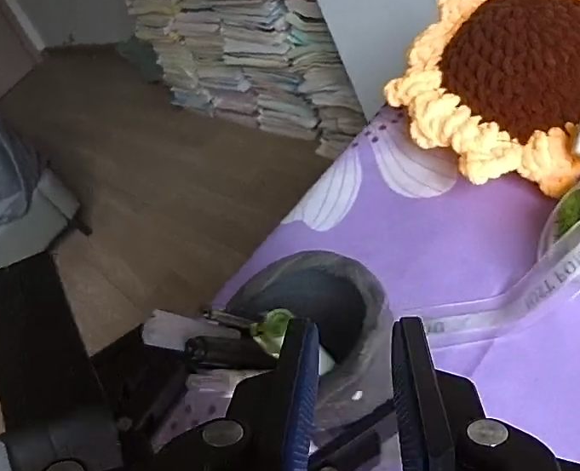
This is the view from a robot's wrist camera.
[request] Is point [24, 370] nearer to the point the photo was taken from than point [241, 112]?
[reply] Yes
[request] From this vantage point, how far off is point [122, 314]?
[reply] 1.23 meters
[request] Say the depth of point [330, 84].
[reply] 1.09 meters
[request] Compare point [518, 373] with point [114, 170]: which one is closer to the camera?
[reply] Point [518, 373]
